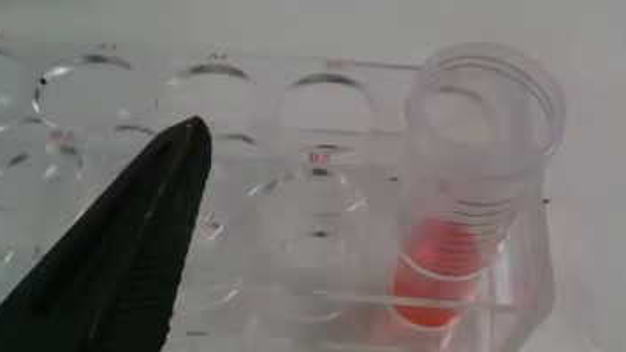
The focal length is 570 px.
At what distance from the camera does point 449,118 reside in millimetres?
109

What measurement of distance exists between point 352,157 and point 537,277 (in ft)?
0.25

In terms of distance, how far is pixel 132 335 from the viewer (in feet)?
0.28

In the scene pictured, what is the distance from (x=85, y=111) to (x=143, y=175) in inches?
3.42

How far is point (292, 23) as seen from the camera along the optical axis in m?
0.29

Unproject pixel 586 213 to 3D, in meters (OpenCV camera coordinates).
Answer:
(0.111, 0.015, 0.221)

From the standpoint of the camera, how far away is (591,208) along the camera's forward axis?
22.3 centimetres

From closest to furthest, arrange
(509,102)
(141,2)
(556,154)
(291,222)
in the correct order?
(509,102) < (291,222) < (556,154) < (141,2)

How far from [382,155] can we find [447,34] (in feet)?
0.47

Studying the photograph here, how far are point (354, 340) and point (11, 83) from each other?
0.14 metres

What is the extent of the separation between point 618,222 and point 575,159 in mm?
33

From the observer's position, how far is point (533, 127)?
4.20 inches

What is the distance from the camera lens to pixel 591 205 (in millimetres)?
224

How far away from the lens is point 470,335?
0.598 feet

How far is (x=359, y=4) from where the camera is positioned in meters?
0.30

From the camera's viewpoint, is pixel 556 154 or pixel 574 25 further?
pixel 574 25

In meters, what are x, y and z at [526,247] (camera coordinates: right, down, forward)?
(0.074, 0.025, 0.190)

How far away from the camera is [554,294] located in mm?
202

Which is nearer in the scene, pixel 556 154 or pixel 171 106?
pixel 171 106

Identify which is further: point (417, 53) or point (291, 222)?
point (417, 53)

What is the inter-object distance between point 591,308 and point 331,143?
11.7cm

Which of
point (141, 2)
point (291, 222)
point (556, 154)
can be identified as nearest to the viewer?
point (291, 222)

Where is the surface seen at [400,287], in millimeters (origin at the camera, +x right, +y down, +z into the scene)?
(24, 30, 154)
